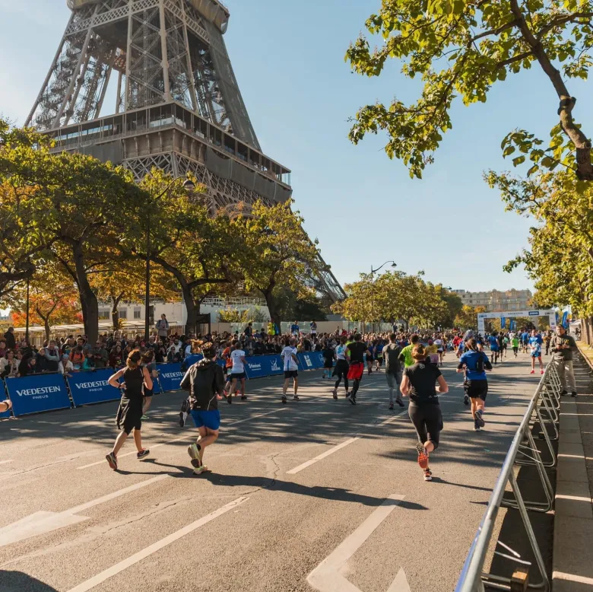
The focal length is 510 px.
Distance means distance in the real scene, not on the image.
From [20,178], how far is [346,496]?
65.9ft

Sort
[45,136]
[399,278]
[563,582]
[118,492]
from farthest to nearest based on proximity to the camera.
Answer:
[399,278], [45,136], [118,492], [563,582]

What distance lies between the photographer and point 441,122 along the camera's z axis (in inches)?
306

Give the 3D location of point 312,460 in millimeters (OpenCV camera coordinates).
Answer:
(230, 2427, 7531)

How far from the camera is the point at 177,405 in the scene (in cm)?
1430

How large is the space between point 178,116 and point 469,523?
63.1 m

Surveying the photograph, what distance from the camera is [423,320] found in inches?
3041

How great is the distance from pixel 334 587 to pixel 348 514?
152 centimetres

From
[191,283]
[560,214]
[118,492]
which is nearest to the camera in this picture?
[118,492]

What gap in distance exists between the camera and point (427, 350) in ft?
27.2

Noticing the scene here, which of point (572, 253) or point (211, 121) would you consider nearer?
point (572, 253)

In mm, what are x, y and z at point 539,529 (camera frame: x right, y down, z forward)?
(2353, 2258, 4949)

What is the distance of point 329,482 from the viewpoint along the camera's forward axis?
6.45m

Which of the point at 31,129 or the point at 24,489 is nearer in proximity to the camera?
the point at 24,489

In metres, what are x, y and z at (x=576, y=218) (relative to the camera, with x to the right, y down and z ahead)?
(7.37, -2.05, 13.44)

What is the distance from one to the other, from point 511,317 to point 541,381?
75234 millimetres

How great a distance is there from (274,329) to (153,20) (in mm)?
54719

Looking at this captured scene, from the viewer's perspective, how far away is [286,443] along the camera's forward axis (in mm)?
8805

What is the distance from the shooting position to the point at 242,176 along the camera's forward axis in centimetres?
7119

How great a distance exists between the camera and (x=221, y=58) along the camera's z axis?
7762cm

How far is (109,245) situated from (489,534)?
1086 inches

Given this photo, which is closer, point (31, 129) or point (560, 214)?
point (560, 214)

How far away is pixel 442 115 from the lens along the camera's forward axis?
773 cm
